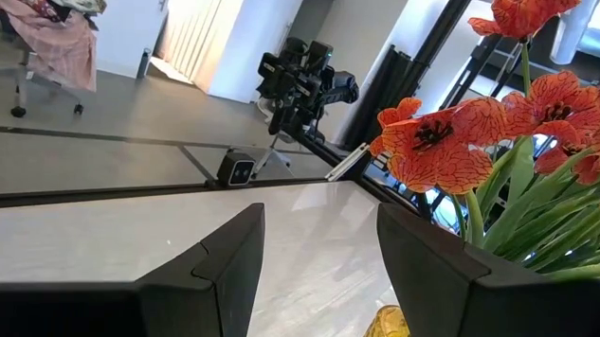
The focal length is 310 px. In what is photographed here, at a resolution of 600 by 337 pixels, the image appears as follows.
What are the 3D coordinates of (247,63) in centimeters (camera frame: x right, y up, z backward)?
(-64.8, 130.5, -382.7)

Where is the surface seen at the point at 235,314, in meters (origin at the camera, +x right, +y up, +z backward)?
(-0.015, -0.033, -0.070)

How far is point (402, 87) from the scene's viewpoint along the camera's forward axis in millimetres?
751

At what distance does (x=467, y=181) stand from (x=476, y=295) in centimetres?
6.3

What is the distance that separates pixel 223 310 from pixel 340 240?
1.474 ft

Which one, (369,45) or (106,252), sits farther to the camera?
(369,45)

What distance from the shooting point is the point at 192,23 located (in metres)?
3.56

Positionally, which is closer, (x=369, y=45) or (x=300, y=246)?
(x=300, y=246)

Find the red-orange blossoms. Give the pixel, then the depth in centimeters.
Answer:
[454, 133], 11.4 centimeters

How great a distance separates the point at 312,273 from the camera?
39.0 centimetres

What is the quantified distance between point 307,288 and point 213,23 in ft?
12.36

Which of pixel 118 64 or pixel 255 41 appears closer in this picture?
pixel 118 64

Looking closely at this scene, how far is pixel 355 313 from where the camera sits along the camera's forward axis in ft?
1.17

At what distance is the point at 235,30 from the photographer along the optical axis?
3.51m

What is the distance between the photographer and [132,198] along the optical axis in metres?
0.37

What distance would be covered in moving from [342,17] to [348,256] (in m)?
3.94

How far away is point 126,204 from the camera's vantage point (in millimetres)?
357

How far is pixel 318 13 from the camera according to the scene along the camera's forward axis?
3.88 m
